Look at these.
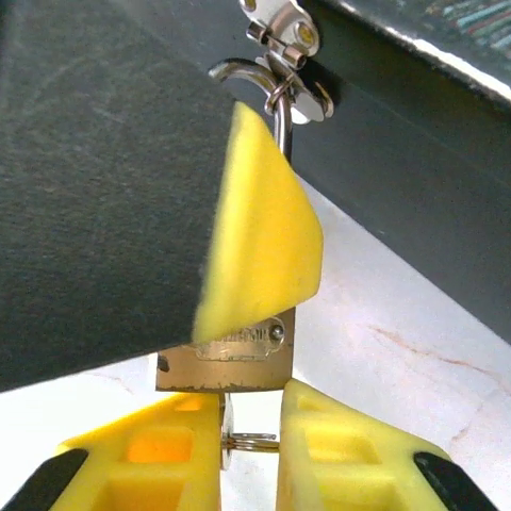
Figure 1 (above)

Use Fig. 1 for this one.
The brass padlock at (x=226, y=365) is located 2cm from the end effector's fingertips.
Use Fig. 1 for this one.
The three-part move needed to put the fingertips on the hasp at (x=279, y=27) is 1cm to the right, 8cm up and 3cm forward.
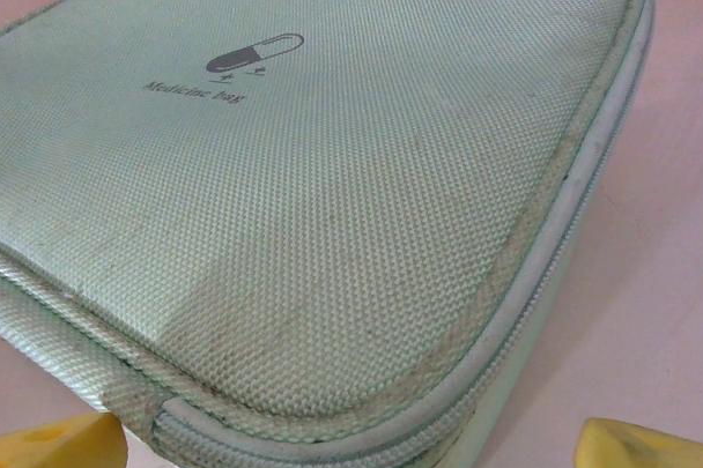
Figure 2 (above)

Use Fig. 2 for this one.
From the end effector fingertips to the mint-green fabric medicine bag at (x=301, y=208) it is 5cm.
